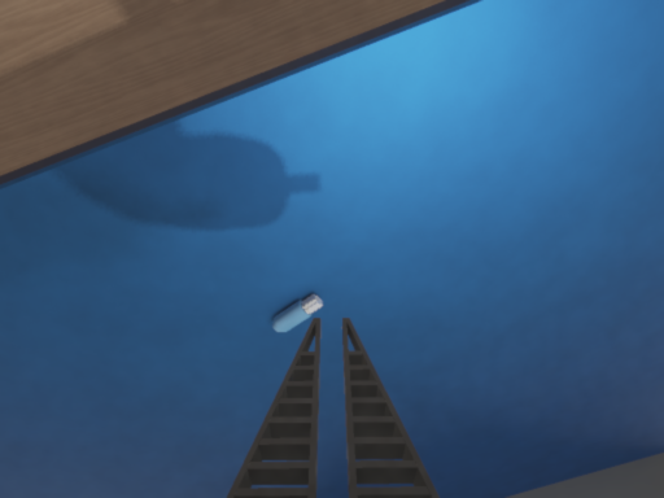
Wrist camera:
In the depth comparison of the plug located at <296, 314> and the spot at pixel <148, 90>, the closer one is the plug located at <296, 314>.
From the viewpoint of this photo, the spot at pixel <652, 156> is 280 millimetres away.
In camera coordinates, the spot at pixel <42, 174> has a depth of 215 millimetres.
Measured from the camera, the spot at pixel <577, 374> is 500 millimetres away.
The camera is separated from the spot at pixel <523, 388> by 501 millimetres.
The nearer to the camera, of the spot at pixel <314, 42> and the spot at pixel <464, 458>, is the spot at pixel <464, 458>.
